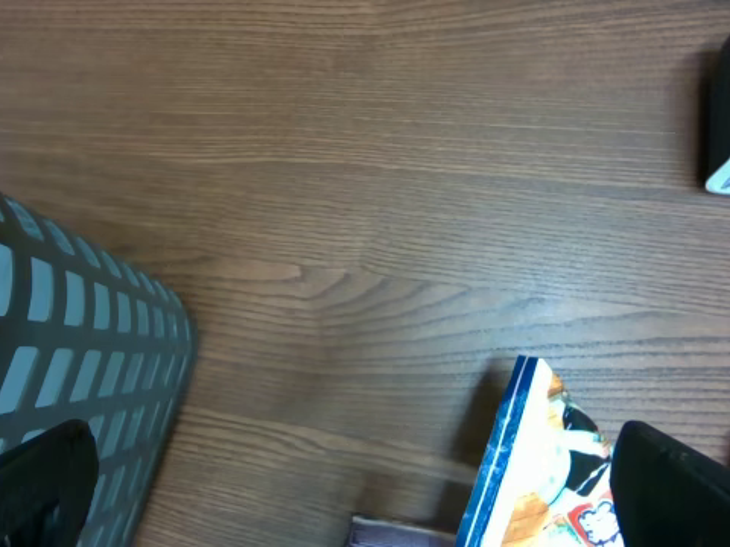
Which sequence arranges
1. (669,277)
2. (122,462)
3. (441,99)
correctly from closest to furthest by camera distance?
(122,462), (669,277), (441,99)

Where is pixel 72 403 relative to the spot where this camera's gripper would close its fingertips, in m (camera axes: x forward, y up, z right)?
(0.125, -0.026, -0.130)

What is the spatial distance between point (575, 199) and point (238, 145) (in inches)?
11.08

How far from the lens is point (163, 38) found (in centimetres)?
45.8

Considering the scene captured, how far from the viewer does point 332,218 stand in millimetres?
405

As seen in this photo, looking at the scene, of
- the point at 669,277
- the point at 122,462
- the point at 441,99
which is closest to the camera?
the point at 122,462

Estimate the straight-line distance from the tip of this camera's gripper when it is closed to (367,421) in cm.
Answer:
28.6

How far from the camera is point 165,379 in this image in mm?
319

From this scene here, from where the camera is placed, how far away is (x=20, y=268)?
176 mm

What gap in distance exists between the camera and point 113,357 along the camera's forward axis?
0.812 ft

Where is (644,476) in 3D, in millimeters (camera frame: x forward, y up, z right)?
(83, -34, 46)

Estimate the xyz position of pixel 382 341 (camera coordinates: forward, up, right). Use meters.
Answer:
(0.381, -0.052, 0.013)

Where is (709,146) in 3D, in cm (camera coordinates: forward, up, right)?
(37.9, 9.6, 25.9)

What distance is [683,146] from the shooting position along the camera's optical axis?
1.260 feet

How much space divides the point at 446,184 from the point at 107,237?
0.971ft

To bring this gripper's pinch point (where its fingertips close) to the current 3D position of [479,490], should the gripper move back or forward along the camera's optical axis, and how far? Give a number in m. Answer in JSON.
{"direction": "forward", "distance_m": 0.190}

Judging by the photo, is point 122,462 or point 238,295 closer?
point 122,462

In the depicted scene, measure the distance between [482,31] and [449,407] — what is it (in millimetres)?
312

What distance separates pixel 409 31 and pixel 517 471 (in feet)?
1.174

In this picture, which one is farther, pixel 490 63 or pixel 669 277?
pixel 490 63

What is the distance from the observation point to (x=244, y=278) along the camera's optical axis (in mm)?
403

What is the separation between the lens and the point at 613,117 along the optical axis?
39.4 cm

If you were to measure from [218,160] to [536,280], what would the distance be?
28.2cm

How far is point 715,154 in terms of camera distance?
0.356 meters

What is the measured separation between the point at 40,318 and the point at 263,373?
0.214 meters

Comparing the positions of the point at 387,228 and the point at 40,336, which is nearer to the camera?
the point at 40,336

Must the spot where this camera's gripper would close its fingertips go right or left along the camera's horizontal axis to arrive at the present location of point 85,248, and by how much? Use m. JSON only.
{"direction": "left", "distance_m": 0.134}
